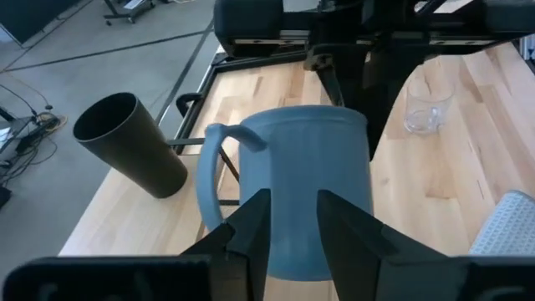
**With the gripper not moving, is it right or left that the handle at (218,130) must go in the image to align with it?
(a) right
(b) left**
a

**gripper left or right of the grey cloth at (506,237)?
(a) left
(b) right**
a

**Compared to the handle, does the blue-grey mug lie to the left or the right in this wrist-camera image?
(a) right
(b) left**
a

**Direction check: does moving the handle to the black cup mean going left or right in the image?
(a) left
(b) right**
a

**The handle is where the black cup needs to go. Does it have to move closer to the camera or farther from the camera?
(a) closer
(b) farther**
a

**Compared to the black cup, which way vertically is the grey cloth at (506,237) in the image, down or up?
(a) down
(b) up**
a

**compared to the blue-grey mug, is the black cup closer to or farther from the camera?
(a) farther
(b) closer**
a

